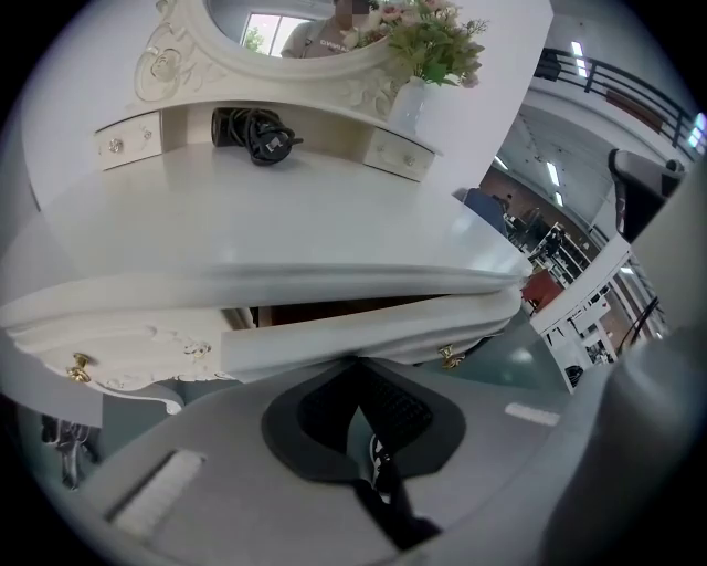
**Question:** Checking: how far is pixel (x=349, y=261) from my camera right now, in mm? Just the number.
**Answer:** 96

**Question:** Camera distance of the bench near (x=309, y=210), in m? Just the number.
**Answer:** 0.115

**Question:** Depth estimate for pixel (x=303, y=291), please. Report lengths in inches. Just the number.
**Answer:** 3.6

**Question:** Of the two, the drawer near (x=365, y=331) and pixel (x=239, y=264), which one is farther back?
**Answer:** drawer near (x=365, y=331)

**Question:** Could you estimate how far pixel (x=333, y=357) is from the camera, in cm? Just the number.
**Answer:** 9.8

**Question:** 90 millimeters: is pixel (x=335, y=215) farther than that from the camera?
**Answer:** Yes.

